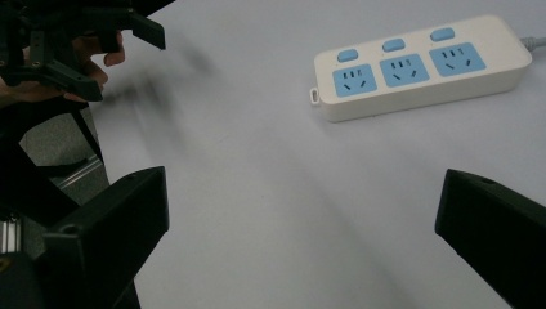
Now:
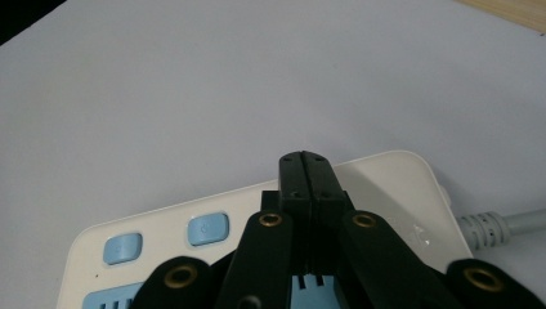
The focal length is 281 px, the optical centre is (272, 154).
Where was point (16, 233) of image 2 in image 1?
[243, 77]
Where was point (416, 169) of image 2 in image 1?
[496, 19]
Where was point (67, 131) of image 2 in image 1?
[261, 32]
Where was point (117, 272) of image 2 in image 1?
[348, 62]
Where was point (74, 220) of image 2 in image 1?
[283, 69]
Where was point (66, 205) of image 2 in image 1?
[274, 63]
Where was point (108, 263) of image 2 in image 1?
[341, 60]
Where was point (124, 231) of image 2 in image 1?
[345, 49]
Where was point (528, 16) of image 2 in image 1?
out of view
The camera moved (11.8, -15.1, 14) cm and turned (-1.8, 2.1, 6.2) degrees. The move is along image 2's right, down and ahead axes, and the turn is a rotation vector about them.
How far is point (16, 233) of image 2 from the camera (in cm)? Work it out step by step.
In image 1: (243, 77)
Lens distortion: small
With the camera's turn undone = (243, 77) rotated by (1.8, -2.1, -6.2) degrees = (223, 71)
Shift in x = 223 - 16 = 207 px
Pixels from centre = 223 - 272 = -49 px
Depth = (focal length * move right - pixels from centre * move ahead) / shift = (281 * 11.8 - (-49) * 14) / 207 = (3315.8 - (-686)) / 207 = 4001.8 / 207 = 19.3 cm
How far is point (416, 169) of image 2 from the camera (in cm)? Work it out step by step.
In image 1: (496, 19)
Lens distortion: small
With the camera's turn undone = (496, 19) rotated by (1.8, -2.1, -6.2) degrees = (467, -11)
Shift in y = -11 - 169 = -180 px
Pixels from centre = -11 - 154 = -165 px
Depth = (focal length * move down - pixels from centre * move ahead) / shift = (281 * (-15.1) - (-165) * 14) / (-180) = (-4243.1 - (-2310)) / (-180) = -1933.1 / (-180) = 10.7 cm
